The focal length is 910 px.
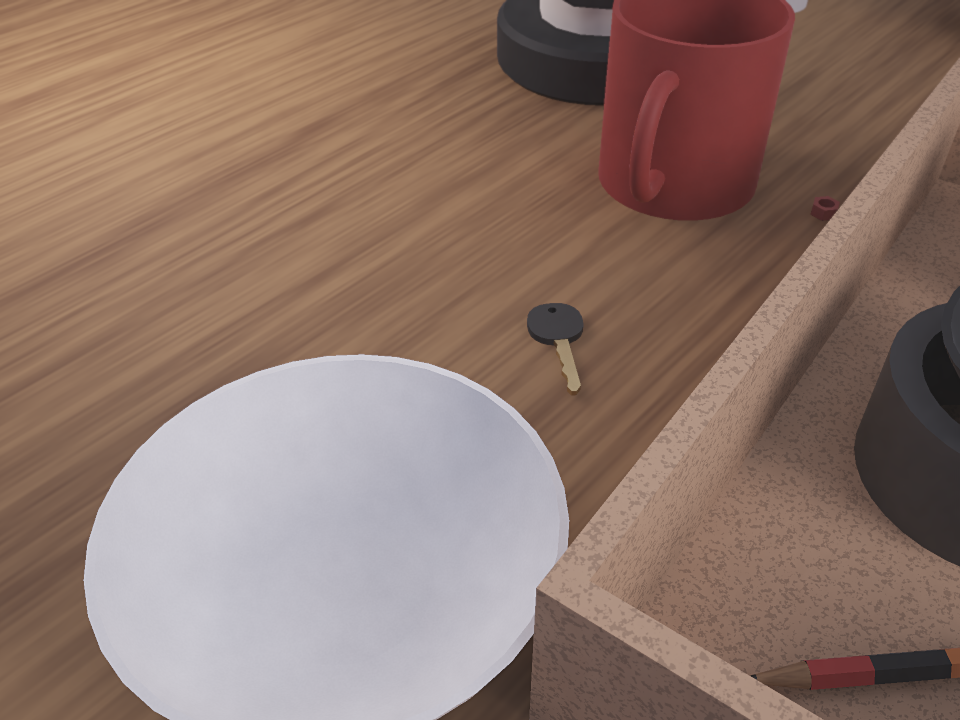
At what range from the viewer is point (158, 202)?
1.654 ft

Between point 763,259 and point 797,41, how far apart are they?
26.8 cm

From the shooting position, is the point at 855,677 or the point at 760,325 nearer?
the point at 855,677

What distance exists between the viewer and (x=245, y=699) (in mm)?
278

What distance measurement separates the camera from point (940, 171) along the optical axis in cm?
50.0

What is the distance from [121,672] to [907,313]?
0.361 m

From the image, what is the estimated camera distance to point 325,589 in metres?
0.317

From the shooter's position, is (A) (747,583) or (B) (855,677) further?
(A) (747,583)

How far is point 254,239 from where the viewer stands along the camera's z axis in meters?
0.477

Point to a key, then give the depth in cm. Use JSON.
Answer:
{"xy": [559, 334], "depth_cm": 41.4}

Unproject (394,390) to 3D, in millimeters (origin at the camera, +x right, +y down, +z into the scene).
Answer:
(-33, 12, 349)

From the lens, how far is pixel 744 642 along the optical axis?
30.1 centimetres

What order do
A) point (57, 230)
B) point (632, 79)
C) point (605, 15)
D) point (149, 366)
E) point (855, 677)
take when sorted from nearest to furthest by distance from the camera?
point (855, 677)
point (149, 366)
point (632, 79)
point (57, 230)
point (605, 15)

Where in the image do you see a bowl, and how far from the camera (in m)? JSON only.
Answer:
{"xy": [326, 546], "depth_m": 0.330}

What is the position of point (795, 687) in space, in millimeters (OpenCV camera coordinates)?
(99, 103, 285)

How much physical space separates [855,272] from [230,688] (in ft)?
0.990

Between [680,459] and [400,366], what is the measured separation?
12.2 centimetres

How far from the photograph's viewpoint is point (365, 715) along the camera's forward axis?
27.3cm

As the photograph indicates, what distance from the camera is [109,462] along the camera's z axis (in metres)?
0.366
